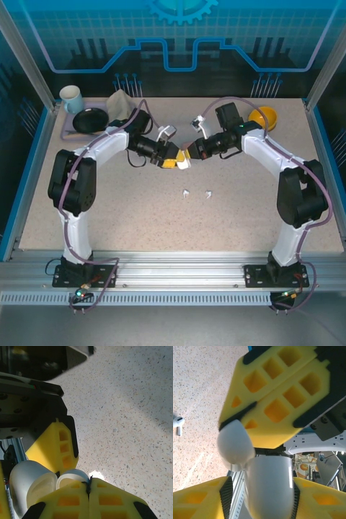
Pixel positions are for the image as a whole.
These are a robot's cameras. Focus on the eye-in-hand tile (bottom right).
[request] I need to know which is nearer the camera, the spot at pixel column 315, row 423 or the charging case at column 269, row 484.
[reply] the charging case at column 269, row 484
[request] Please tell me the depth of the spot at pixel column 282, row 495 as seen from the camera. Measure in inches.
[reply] about 2.4 in
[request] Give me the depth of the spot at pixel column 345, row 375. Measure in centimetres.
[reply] about 7.2 cm
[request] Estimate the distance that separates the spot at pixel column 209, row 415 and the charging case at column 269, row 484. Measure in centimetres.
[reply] about 28.7 cm
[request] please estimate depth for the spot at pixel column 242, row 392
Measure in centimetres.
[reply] about 7.2 cm
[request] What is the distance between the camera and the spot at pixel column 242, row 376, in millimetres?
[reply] about 73 mm
